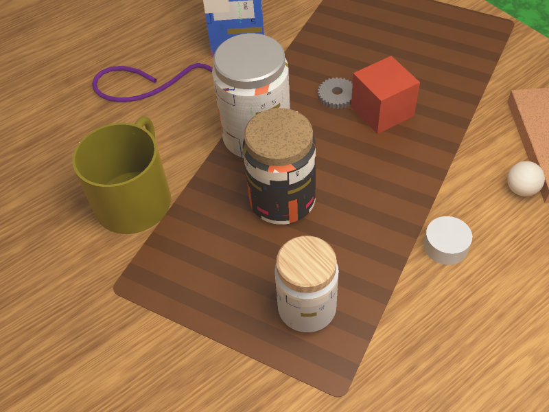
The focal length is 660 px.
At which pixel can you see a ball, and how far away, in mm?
(526, 178), 728 mm

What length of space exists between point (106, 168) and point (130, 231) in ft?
0.282

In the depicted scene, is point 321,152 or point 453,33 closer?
point 321,152

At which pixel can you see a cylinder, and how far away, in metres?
(447,240), 0.700 metres

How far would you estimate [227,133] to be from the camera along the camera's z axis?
30.87 inches

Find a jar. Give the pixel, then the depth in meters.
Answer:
(280, 165), 0.664 meters

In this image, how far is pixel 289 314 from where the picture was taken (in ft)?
2.103

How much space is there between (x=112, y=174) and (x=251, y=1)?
28.7cm

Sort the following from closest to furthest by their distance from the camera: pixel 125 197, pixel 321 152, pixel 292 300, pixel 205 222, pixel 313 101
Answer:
pixel 292 300 < pixel 125 197 < pixel 205 222 < pixel 321 152 < pixel 313 101

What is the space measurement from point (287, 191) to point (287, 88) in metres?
0.131

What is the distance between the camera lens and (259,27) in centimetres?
88.7

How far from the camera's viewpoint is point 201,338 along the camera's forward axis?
2.199 feet

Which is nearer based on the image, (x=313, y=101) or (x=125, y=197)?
(x=125, y=197)

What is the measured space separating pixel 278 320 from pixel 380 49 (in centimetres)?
43.5

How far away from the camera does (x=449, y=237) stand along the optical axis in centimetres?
70.2

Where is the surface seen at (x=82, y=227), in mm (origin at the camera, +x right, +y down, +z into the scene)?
(-221, 25, 760)

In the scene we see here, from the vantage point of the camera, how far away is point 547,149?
769 millimetres

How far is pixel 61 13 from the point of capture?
1.001m

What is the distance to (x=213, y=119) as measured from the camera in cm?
85.4

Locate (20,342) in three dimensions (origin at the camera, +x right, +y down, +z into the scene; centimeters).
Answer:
(-26.1, 14.0, 67.8)
